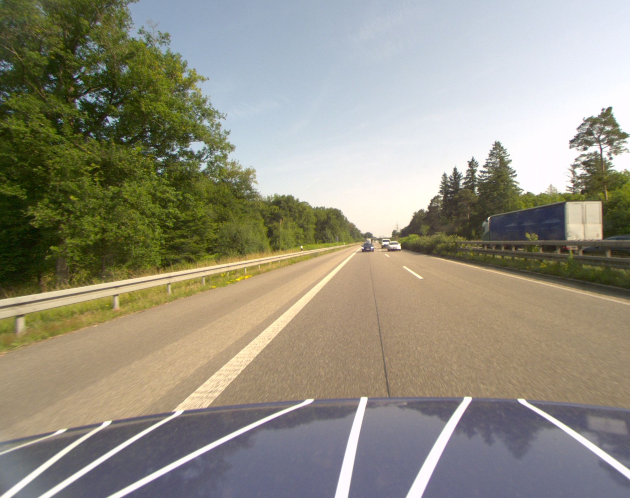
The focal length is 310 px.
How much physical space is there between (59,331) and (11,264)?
24720 millimetres

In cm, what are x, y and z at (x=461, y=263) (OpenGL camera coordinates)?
(963, -94, -1875)

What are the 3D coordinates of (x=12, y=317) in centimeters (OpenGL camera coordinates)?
(-500, -115, -614)

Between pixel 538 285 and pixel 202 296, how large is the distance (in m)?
11.3

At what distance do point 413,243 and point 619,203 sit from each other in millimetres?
27848

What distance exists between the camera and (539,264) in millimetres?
12303

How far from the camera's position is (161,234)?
17902 mm

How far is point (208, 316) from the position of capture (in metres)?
7.88

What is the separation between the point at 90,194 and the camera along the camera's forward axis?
47.0ft

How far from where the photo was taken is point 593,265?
8964 millimetres

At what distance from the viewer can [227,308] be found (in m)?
8.74

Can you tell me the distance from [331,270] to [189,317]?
10.8m

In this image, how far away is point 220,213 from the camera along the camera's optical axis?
172 feet

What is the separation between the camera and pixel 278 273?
17.7m

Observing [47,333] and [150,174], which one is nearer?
[47,333]

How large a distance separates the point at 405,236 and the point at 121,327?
60524mm

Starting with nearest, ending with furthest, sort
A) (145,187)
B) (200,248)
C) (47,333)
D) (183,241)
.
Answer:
(47,333)
(145,187)
(183,241)
(200,248)

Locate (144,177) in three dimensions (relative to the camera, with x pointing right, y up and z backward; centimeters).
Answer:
(-905, 389, -1847)

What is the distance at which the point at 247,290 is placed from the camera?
11.9 meters

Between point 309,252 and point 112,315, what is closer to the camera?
point 112,315

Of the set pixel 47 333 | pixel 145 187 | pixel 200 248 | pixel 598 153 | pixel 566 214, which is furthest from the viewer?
pixel 598 153

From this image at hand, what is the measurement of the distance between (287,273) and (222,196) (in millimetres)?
38719
